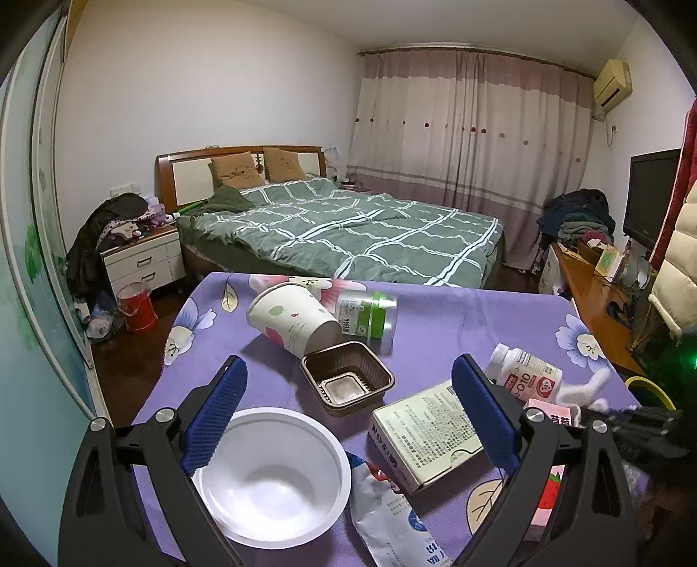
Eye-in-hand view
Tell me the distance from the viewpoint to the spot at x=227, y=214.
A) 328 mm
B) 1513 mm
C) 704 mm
B)
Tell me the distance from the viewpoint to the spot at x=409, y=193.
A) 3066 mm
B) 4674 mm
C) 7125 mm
A)
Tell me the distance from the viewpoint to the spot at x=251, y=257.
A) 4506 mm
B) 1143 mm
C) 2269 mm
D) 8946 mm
B)
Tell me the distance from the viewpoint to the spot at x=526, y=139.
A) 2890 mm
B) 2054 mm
B)
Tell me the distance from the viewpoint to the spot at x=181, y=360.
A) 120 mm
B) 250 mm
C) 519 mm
B)
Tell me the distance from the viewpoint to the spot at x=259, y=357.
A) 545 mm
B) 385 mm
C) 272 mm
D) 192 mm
C)
